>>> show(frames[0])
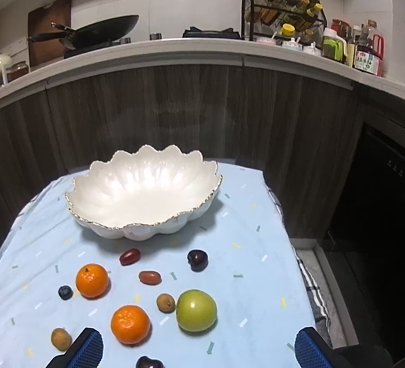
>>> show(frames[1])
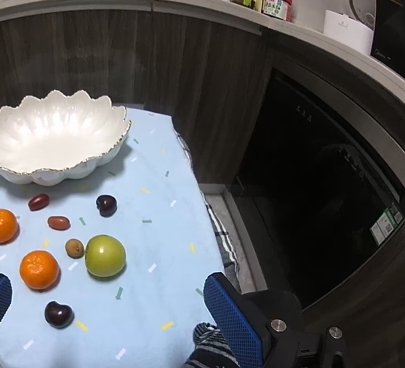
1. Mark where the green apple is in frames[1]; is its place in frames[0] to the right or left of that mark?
right
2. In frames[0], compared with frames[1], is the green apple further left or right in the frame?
right
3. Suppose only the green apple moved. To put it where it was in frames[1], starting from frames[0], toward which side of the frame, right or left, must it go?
left
